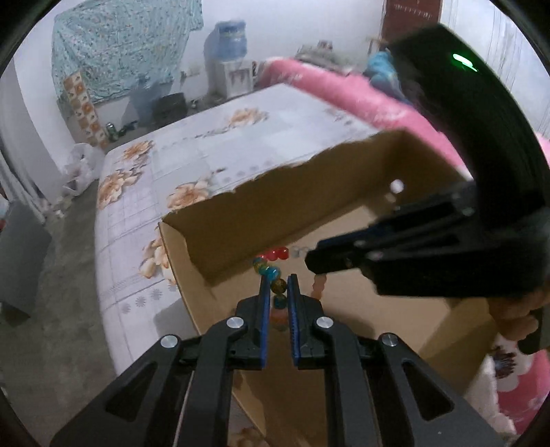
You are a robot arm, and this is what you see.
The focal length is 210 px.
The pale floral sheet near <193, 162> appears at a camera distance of 347 millimeters.
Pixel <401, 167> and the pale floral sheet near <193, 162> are 343 millimeters apart.
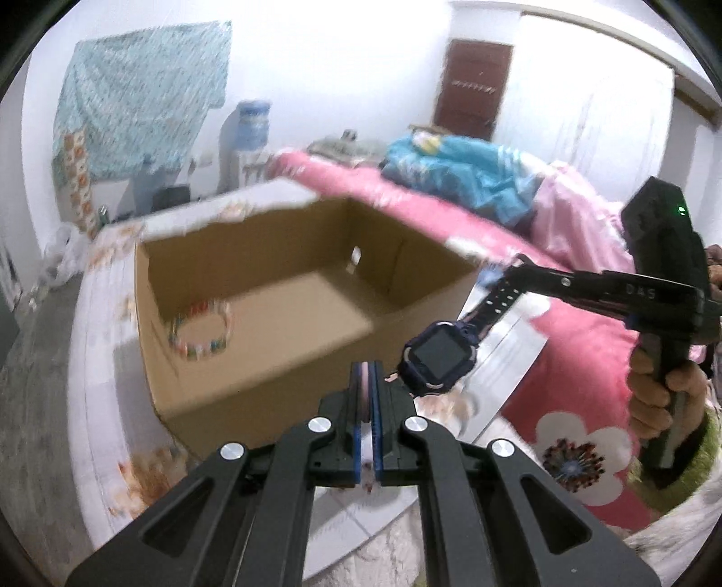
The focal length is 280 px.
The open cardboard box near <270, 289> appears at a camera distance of 361 millimeters.
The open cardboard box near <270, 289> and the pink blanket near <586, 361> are 478 millimeters apart.
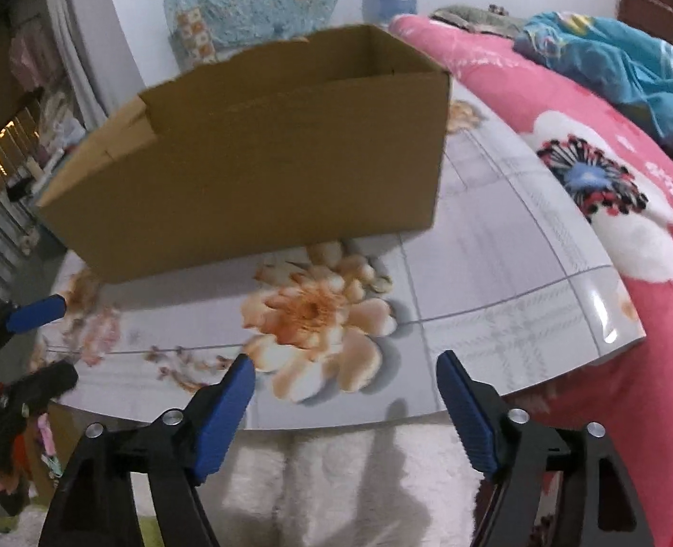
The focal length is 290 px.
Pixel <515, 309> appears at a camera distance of 147 millimeters.
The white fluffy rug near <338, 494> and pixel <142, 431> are 105 millimeters apart.
